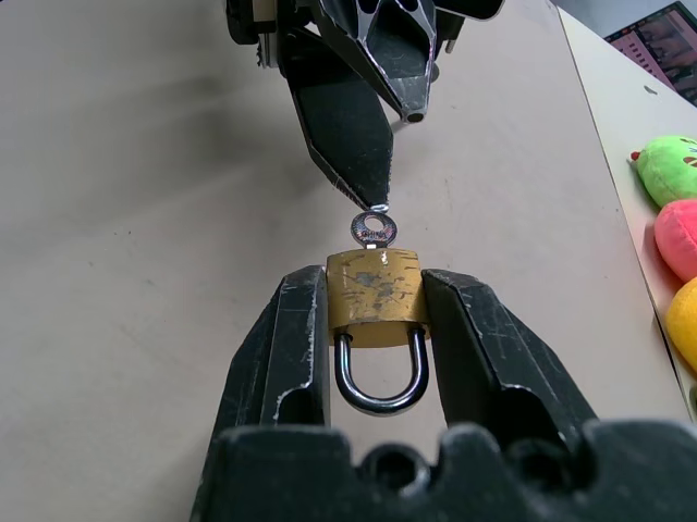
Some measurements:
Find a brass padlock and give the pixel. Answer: [374, 283]
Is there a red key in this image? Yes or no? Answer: no
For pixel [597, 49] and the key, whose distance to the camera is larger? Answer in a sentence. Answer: That's pixel [597, 49].
